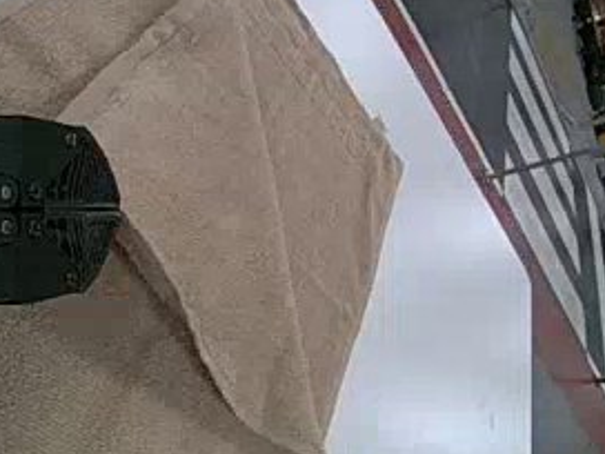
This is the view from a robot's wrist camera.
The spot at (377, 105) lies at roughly 0.533 m from the camera.
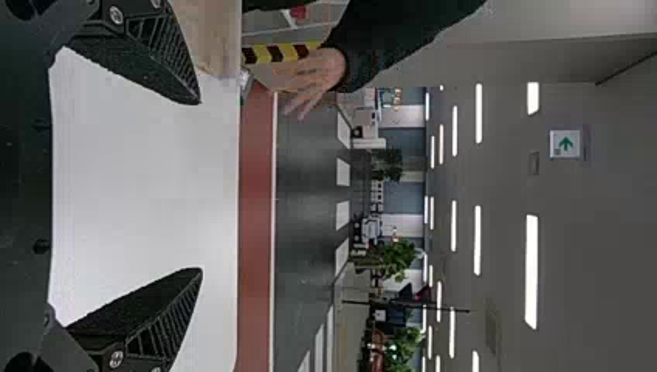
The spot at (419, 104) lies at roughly 12.681 m from the camera.
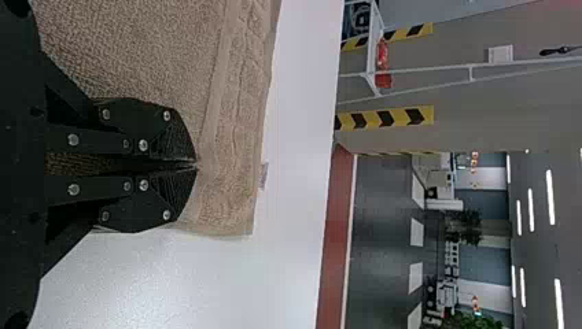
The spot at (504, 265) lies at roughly 11.527 m from the camera.
